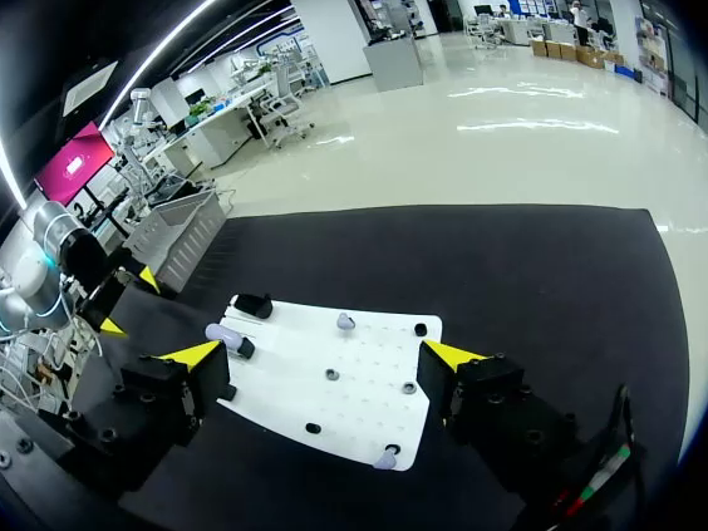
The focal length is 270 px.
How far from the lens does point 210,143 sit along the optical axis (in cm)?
318.5

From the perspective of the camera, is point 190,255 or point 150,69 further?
point 150,69

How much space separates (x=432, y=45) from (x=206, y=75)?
17.874 ft

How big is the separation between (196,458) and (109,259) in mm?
317

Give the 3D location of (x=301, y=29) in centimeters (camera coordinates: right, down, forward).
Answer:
(-103.6, -530.7, 412.2)

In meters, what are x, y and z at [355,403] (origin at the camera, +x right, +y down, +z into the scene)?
(0.004, 0.134, 0.234)

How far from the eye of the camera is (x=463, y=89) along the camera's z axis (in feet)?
8.605

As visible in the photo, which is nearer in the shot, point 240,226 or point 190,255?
point 190,255

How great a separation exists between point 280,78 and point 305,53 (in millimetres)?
2915

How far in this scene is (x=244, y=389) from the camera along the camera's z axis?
273 mm

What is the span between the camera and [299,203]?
1992 mm

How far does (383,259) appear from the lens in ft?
1.132

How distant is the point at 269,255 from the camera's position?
0.423 meters

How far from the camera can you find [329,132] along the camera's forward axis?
9.122ft

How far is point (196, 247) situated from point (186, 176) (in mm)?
4318

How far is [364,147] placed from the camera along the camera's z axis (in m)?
2.285

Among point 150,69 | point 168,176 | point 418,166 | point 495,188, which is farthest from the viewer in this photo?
point 150,69

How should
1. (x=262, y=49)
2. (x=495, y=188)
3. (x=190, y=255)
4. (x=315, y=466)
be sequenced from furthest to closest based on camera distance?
(x=262, y=49) > (x=495, y=188) > (x=190, y=255) > (x=315, y=466)

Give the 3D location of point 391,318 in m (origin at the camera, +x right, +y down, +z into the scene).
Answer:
(0.040, 0.057, 0.282)

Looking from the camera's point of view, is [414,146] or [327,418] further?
[414,146]

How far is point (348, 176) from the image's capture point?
2030mm

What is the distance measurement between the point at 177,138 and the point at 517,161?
437.5 centimetres

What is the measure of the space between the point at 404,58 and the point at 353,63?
1726mm
